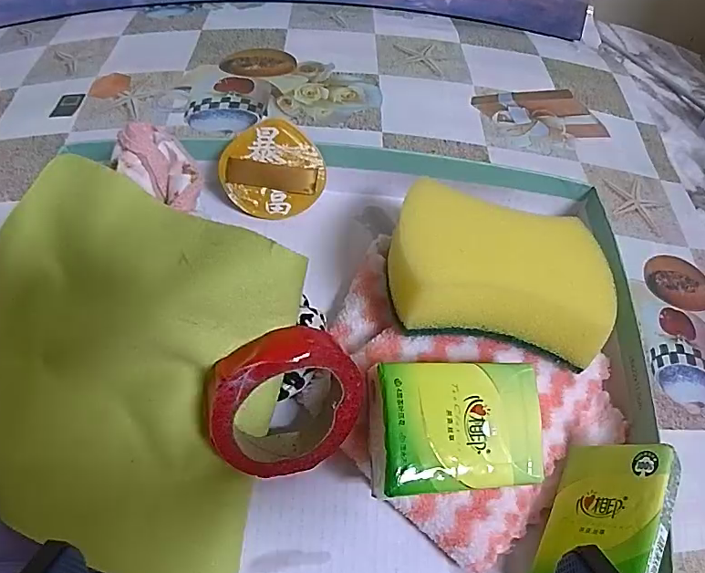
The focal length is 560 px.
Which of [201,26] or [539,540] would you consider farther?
[201,26]

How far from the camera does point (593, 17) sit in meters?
0.48

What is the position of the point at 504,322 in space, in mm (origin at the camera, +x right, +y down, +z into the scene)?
(61, 13, 218)

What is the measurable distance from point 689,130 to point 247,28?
0.36 meters

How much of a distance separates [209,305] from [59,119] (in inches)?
9.45

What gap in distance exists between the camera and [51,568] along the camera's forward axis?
0.08 metres

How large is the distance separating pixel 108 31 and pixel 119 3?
0.04m

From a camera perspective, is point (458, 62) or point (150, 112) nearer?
point (150, 112)

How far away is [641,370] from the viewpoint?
0.23m

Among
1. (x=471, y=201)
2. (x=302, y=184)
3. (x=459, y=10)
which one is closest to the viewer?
(x=471, y=201)

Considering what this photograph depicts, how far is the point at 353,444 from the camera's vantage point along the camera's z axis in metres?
0.21

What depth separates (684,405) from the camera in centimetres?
24.9

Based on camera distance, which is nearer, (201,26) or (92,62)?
(92,62)

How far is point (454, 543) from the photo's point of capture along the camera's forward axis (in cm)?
18.6

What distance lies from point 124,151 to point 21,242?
56 millimetres

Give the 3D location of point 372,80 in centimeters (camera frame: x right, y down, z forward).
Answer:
(1.5, -14.2, 36.7)

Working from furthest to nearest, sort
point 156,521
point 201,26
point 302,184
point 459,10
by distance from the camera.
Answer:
point 459,10 > point 201,26 > point 302,184 > point 156,521

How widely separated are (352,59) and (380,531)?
31.5cm

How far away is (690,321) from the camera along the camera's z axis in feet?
0.92

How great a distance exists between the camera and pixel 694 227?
0.33m

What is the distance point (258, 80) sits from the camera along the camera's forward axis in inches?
14.11

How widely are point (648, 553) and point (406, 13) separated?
0.43 m

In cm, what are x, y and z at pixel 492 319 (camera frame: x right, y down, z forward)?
(5.5, 1.2, 21.8)
